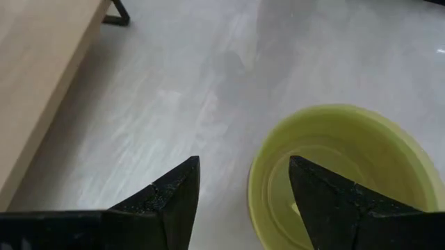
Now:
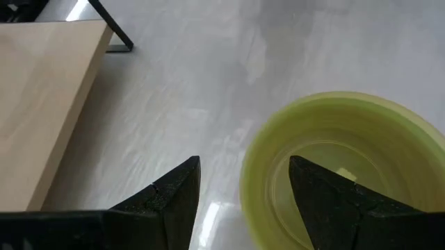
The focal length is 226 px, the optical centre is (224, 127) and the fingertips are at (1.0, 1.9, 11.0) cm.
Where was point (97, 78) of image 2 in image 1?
[91, 48]
